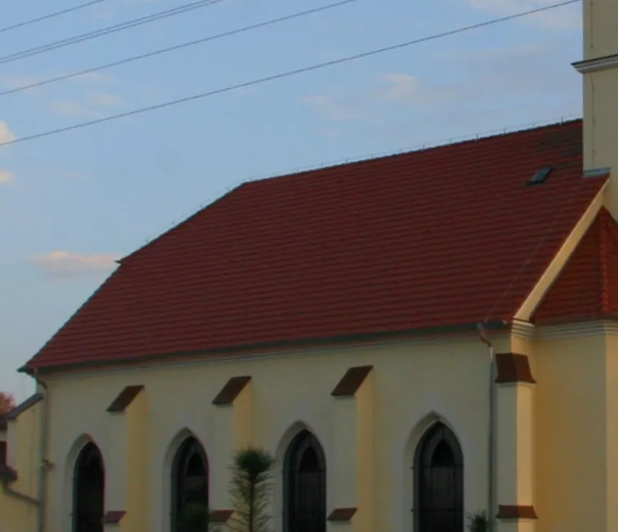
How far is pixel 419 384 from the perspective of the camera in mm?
29334

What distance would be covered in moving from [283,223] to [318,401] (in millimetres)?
5896

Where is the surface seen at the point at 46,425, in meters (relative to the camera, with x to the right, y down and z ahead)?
(-6.10, 3.70, 37.19)

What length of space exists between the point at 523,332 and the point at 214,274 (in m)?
9.45

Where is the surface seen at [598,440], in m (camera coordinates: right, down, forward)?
(4.99, 3.01, 27.57)

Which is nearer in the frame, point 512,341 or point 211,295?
point 512,341

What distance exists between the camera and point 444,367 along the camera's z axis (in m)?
29.0

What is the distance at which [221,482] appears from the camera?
32048 millimetres

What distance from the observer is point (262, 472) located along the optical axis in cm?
743

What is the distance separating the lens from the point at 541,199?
30584 millimetres

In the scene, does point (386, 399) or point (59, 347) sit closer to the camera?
point (386, 399)

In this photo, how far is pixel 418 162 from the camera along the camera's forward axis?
114 feet

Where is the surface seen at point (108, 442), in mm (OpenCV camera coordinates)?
(-4426, 3880, 35288)

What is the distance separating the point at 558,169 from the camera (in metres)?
31.5

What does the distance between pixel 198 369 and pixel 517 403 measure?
8461mm

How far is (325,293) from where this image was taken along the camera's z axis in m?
31.9

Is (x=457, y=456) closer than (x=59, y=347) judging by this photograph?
Yes

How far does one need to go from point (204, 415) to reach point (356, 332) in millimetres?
4791

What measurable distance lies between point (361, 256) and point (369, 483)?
4.90m

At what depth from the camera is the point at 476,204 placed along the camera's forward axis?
104 ft

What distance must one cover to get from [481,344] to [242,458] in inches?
839
